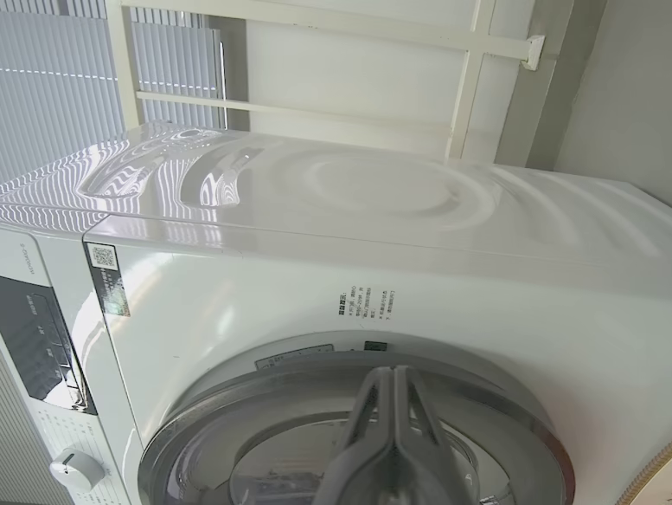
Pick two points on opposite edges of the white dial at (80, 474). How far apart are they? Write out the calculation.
Physical size ~ 6.0 cm
Edges: (59, 453), (93, 487)
Size in the image = sqrt((93 - 59)**2 + (487 - 453)**2) = 48 px
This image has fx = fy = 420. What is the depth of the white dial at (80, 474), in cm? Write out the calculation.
Distance = focal length * physical size / size in the image = 420 * 6.0 / 48 = 52.5 cm
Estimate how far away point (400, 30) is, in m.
1.020
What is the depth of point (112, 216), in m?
0.391
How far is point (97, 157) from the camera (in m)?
0.517
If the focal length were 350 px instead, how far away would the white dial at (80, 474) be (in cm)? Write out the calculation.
Distance = focal length * physical size / size in the image = 350 * 6.0 / 48 = 43.8 cm
